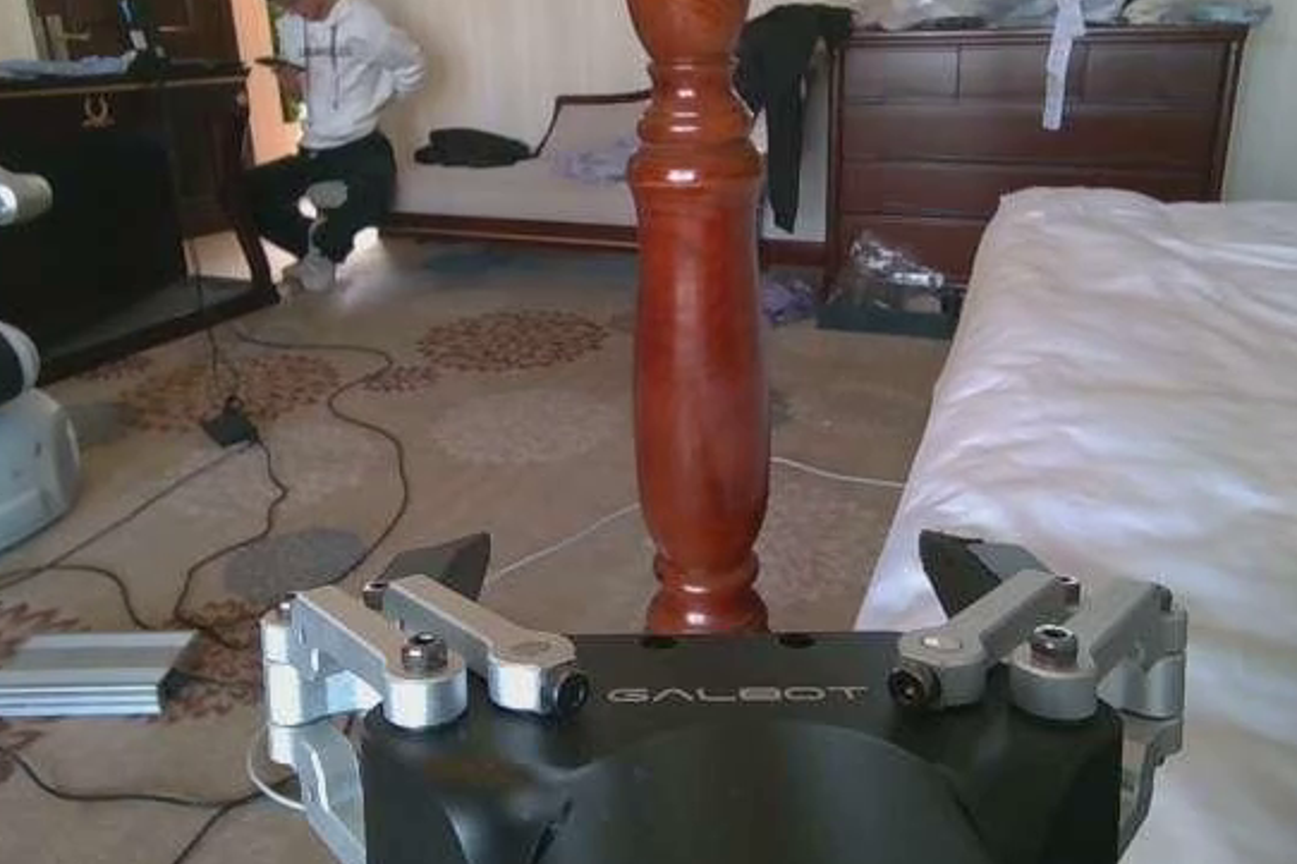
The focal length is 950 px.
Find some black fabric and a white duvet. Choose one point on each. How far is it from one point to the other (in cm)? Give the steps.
Black fabric: pixel (453, 144), depth ≈ 387.6 cm
White duvet: pixel (1176, 396), depth ≈ 72.2 cm
Offset in the image plane ≈ 149.3 cm
Depth offset = 387.6 − 72.2 = 315.4 cm
Straight-line distance = √(offset in the image plane² + depth offset²) = √(149.3² + 315.4²) = 349.0 cm
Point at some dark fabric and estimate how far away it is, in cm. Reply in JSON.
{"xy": [778, 41], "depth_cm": 275.2}
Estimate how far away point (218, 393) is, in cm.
251.2
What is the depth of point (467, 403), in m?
2.44
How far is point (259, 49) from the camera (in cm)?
460.6
